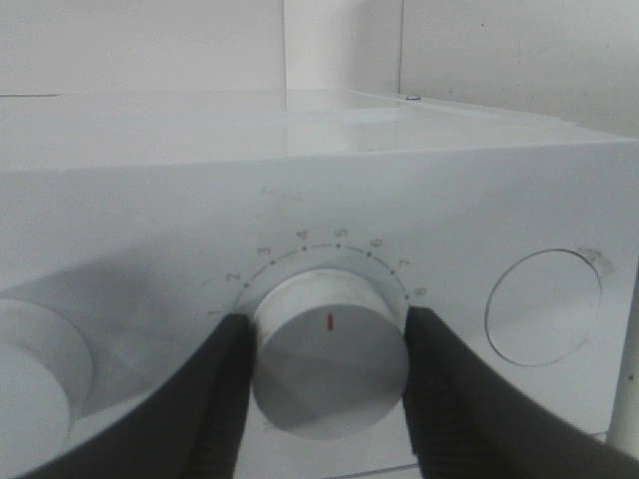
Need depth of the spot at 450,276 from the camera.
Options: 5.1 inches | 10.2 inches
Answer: 5.1 inches
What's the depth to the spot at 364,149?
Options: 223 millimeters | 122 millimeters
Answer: 122 millimeters
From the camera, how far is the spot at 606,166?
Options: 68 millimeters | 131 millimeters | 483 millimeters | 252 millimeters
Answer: 131 millimeters
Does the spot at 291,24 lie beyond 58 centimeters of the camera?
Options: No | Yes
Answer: Yes
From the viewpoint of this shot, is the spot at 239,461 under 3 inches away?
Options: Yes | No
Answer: No
